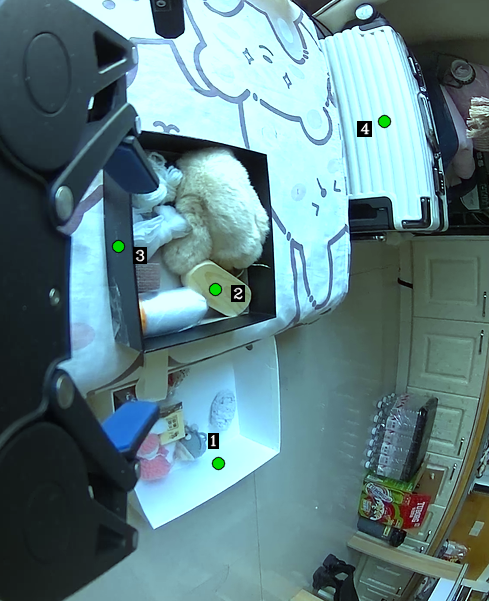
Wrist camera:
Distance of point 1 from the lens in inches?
23 inches
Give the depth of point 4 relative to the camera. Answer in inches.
21 inches
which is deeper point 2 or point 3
point 2
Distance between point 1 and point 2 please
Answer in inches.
16 inches
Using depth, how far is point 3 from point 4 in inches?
22 inches
